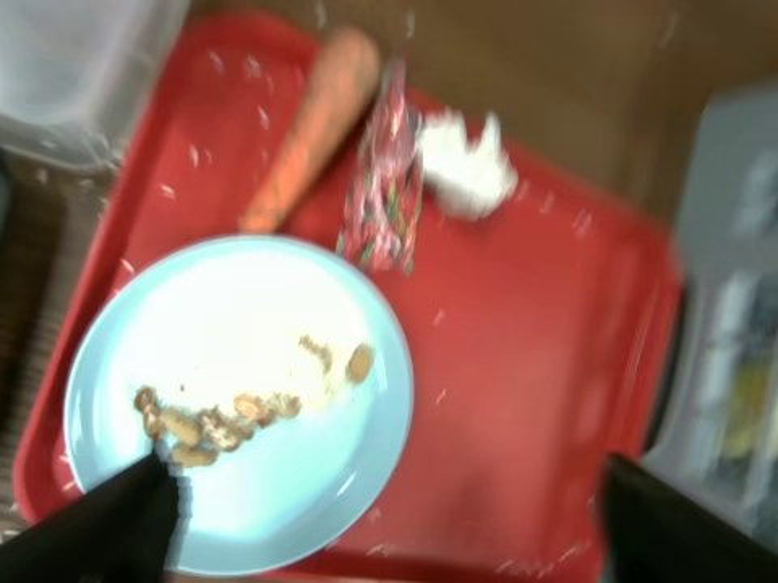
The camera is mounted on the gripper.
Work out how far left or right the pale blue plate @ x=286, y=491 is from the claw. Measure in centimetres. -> left by 6.1
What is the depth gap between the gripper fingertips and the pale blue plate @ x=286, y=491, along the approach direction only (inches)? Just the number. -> 6.1
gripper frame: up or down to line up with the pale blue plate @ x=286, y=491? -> down
